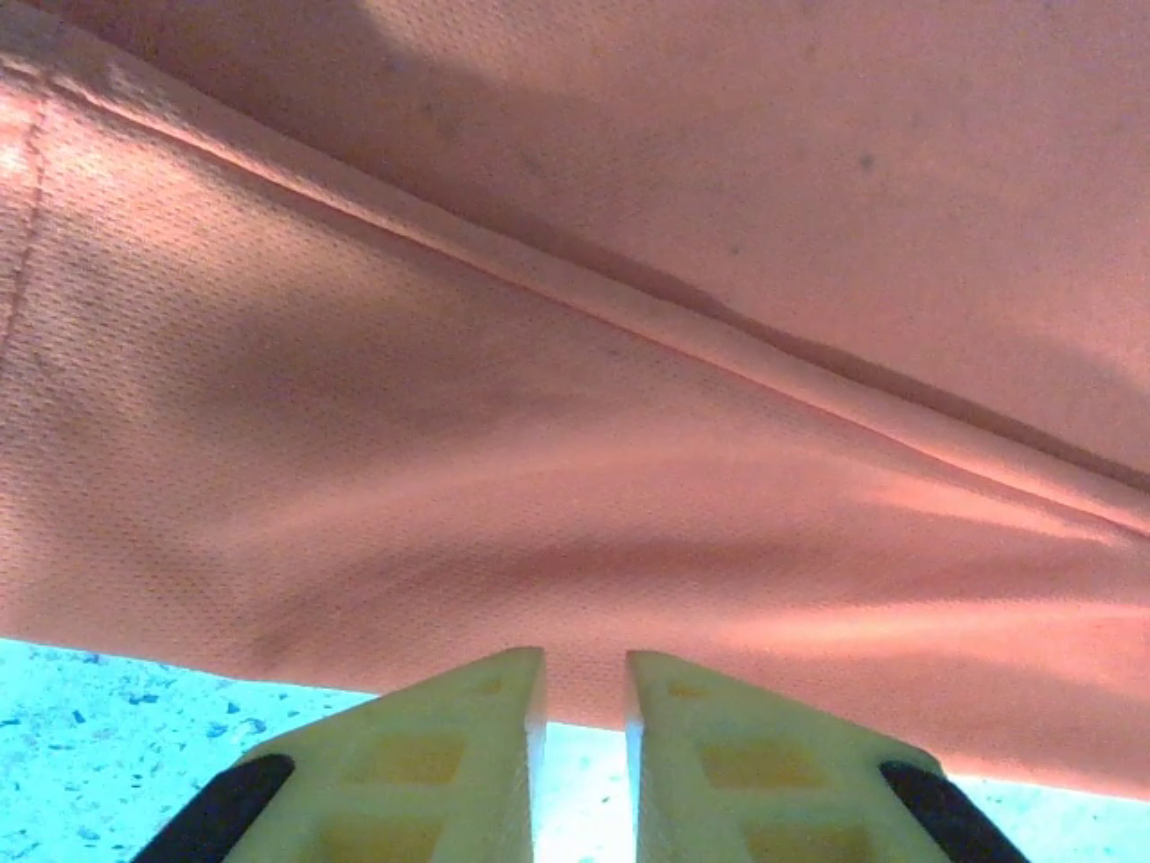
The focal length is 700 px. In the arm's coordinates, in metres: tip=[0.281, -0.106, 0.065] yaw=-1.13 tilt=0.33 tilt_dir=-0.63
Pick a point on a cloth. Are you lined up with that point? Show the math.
Cloth: pixel (444, 333)
Spot straight below the gripper: (507, 517)
Gap right in the image: about -0.011 m
Gap up in the image: about 0.038 m
Image right, in the arm's axes = (cos(yaw), sin(yaw)) = (cos(-1.13), sin(-1.13)) = (0.427, -0.904)
Image up, in the arm's axes = (-sin(yaw), cos(yaw)) = (0.904, 0.427)
Move = gap right * image right + gap up * image up = -0.011 * (0.427, -0.904) + 0.038 * (0.904, 0.427) = (0.030, 0.026) m
New position = tip + move = (0.281, -0.106) + (0.030, 0.026) = (0.311, -0.080) m
Length of the move = sqrt(0.030^2 + 0.026^2) = 0.040 m
Lined up (within 0.02 m)? 0.040 >= 0.02, so no
